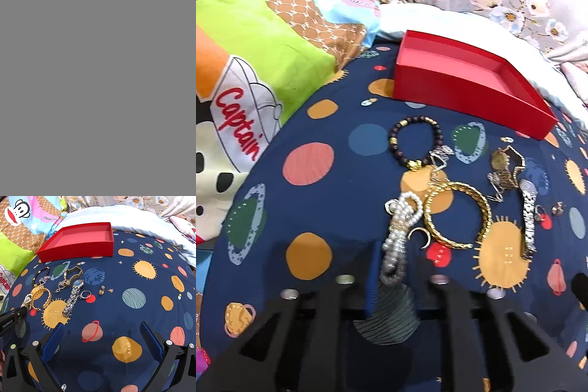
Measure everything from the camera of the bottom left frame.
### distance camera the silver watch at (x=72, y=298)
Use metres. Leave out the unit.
0.183

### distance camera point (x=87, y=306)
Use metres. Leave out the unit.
0.177

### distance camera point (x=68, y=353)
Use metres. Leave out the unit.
0.130

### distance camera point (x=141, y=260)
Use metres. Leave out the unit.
0.241

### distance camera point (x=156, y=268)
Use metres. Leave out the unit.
0.223

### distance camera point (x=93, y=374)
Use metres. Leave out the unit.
0.108

